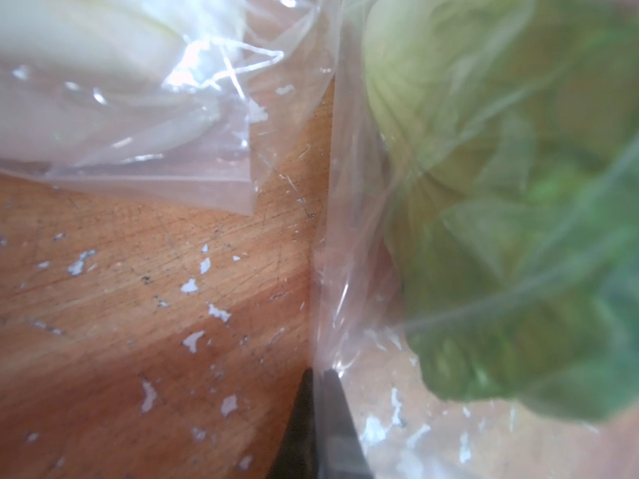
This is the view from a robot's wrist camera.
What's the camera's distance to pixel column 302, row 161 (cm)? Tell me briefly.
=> About 11.8 cm.
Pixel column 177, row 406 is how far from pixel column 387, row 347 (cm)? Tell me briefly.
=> Looks like 7.6 cm.
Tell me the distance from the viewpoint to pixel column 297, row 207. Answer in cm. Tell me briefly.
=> 11.3 cm, roughly.
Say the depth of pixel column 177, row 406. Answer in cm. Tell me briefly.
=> 8.5 cm.
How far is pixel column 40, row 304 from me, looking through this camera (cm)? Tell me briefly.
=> Its depth is about 8.0 cm.
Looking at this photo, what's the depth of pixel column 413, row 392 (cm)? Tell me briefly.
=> Around 10.8 cm.
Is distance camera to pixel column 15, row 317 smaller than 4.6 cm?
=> no
